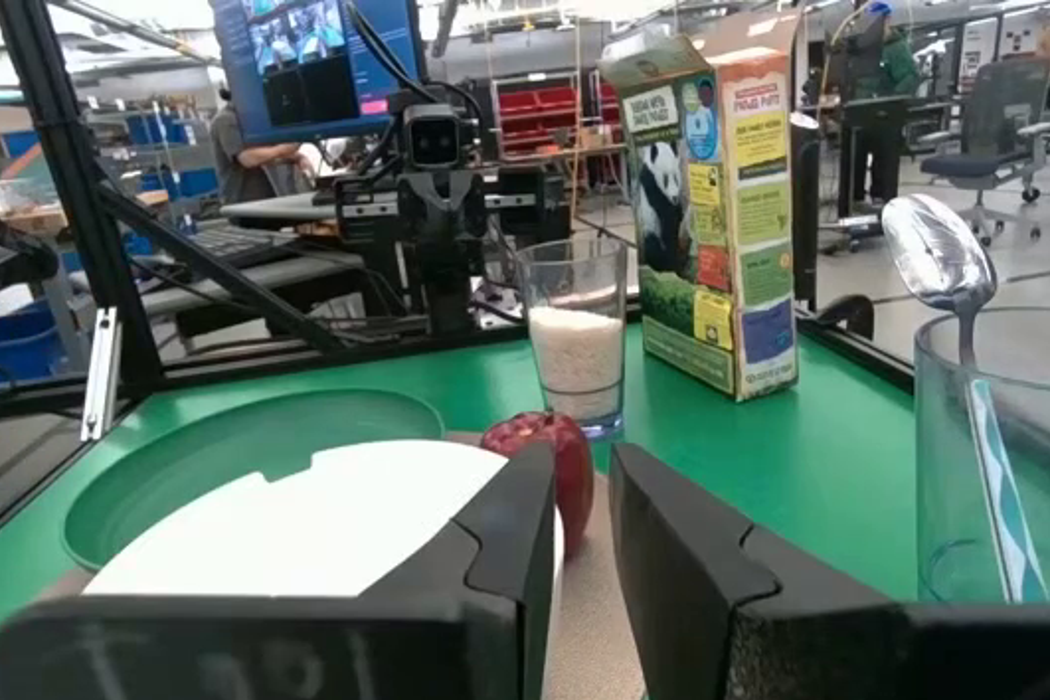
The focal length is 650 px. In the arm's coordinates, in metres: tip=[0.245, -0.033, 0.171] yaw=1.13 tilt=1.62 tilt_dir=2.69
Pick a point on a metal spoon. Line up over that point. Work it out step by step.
Metal spoon: pixel (930, 250)
Where the gripper would land: below the picture
Offset right in the picture ≈ 0.168 m
Offset up in the picture ≈ 0.182 m
Picture right, in the arm's axes = (cos(yaw), sin(yaw)) = (cos(1.13), sin(1.13)) = (0.427, 0.904)
Picture up, in the arm's axes = (-sin(yaw), cos(yaw)) = (-0.904, 0.427)
Move = offset right × picture right + offset up × picture up = 0.168 × (0.427, 0.904) + 0.182 × (-0.904, 0.427) = (-0.093, 0.230) m
Target = tip + move = (0.245, -0.033) + (-0.093, 0.230) = (0.152, 0.197) m
Distance to move = √((-0.093)² + 0.230²) = 0.248 m
Already lined up (within 0.02 m)? 0.248 ≥ 0.02, so no
